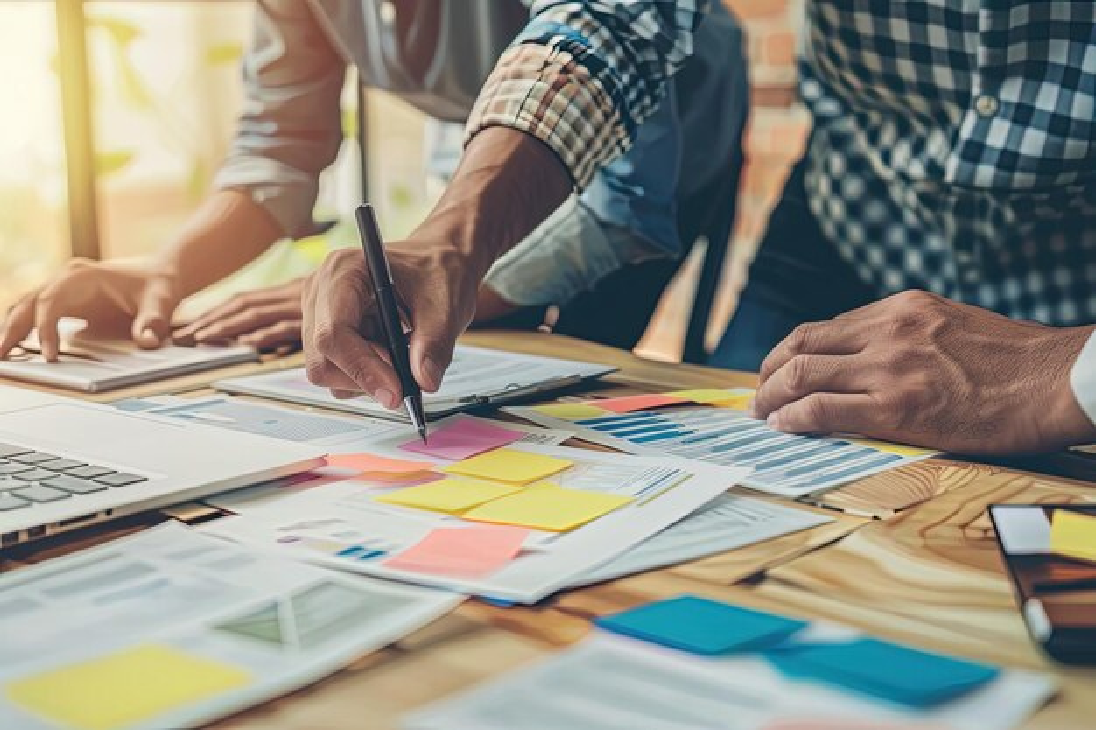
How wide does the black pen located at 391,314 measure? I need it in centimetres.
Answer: It measures about 1.1 centimetres.
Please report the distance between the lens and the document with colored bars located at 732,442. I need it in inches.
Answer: I'd say 43.3 inches.
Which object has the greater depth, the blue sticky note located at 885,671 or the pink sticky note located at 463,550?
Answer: Looks like the pink sticky note.
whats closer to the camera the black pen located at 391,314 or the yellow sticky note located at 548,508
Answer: Pretty sure it's the yellow sticky note.
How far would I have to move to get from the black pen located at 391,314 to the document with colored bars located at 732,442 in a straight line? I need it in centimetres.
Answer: Approximately 22.1 centimetres.
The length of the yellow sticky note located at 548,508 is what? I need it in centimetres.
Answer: 8.6 centimetres or so.
